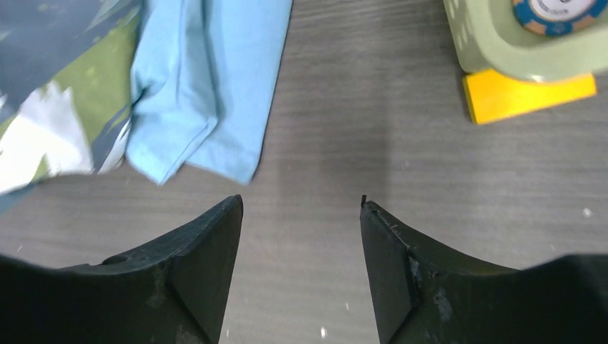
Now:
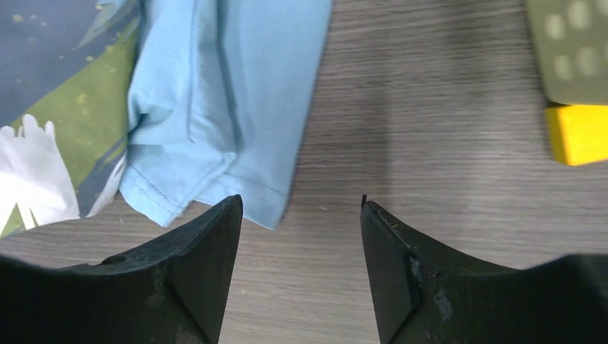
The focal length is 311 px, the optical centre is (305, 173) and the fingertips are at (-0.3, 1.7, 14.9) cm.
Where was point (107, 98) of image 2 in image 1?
[112, 72]
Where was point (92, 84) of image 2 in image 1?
[99, 59]
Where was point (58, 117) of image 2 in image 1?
[73, 86]
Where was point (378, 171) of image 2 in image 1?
[333, 134]
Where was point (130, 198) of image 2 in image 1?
[133, 159]
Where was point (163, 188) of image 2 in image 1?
[160, 151]
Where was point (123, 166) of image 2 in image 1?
[127, 131]
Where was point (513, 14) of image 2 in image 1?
[432, 1]
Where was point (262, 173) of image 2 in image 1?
[238, 137]
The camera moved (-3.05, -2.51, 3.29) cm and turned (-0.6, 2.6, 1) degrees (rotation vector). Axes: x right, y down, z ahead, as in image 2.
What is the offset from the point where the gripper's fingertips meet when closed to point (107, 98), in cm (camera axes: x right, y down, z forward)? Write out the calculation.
Same point in image 1: (112, 72)
Lens distortion: small
Without the rotation = (112, 72) rotated by (0.6, -2.6, -1) degrees = (89, 69)
Disparity in y = 69 - 98 = -29 px
Pixels from centre = 69 - 173 = -104 px
Depth = (focal length * move down - pixels from centre * move ahead) / disparity = (311 * (-2.51) - (-104) * 3.29) / (-29) = (-780.61 - (-342.16)) / (-29) = -438.45 / (-29) = 15.1 cm
Right of the camera = (x - centre x) * depth / focal length = (107 - 305) * 15.1 / 311 = -9.6 cm
Down from the camera = (y - centre y) * depth / focal length = (98 - 173) * 15.1 / 311 = -3.6 cm
Offset = (right, down, depth) - fingertips = (-9.6, -3.6, 15.1) - (-0.3, 1.7, 14.9) = (-9.3, -5.3, 0.2) cm
Would the fingertips close on that exact spot? no
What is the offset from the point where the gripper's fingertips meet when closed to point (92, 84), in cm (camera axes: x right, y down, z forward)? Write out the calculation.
Same point in image 1: (99, 59)
Lens distortion: small
Without the rotation = (99, 59) rotated by (0.6, -2.6, -1) degrees = (75, 55)
Disparity in y = 55 - 84 = -29 px
Pixels from centre = 55 - 173 = -118 px
Depth = (focal length * move down - pixels from centre * move ahead) / disparity = (311 * (-2.51) - (-118) * 3.29) / (-29) = (-780.61 - (-388.22)) / (-29) = -392.39 / (-29) = 13.5 cm
Right of the camera = (x - centre x) * depth / focal length = (92 - 305) * 13.5 / 311 = -9.2 cm
Down from the camera = (y - centre y) * depth / focal length = (84 - 173) * 13.5 / 311 = -3.9 cm
Offset = (right, down, depth) - fingertips = (-9.2, -3.9, 13.5) - (-0.3, 1.7, 14.9) = (-8.9, -5.6, -1.4) cm
Would the fingertips close on that exact spot? no
